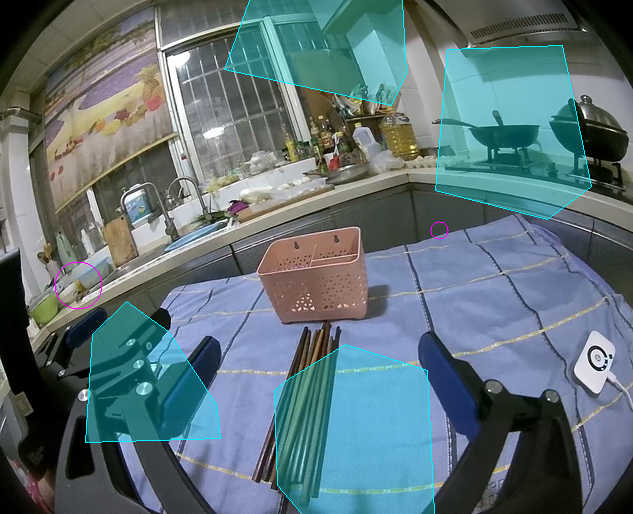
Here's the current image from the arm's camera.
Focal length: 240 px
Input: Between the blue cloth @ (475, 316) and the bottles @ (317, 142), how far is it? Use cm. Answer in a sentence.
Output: The vector from the bottles @ (317, 142) to the blue cloth @ (475, 316) has a length of 126.6 centimetres.
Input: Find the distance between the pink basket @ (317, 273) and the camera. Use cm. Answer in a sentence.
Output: The distance between the lens and the pink basket @ (317, 273) is 34.8 centimetres.
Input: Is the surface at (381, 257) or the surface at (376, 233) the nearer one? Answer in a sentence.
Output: Of the surface at (376, 233) and the surface at (381, 257), the one nearer the lens is the surface at (381, 257).
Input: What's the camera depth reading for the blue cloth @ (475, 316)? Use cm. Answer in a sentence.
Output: Looking through the camera, the blue cloth @ (475, 316) is about 29.4 centimetres away.
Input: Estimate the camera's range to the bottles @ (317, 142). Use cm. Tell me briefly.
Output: The camera is separated from the bottles @ (317, 142) by 125.0 centimetres.
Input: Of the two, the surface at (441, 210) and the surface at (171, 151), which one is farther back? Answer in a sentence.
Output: Between the surface at (171, 151) and the surface at (441, 210), the one that lies farther from the camera is the surface at (171, 151).
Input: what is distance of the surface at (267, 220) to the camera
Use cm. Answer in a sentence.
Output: From the lens, the surface at (267, 220) is about 80.3 centimetres away.
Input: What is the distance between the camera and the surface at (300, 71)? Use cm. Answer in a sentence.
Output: From where the picture was taken, the surface at (300, 71) is about 112.3 centimetres away.
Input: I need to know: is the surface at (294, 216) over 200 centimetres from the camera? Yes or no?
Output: No.
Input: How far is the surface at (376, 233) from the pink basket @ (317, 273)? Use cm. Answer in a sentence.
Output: The distance of the surface at (376, 233) from the pink basket @ (317, 273) is about 65.9 centimetres.
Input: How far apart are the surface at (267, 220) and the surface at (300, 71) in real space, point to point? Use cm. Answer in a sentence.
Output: Measured in 3D, the distance from the surface at (267, 220) to the surface at (300, 71) is 110.3 centimetres.
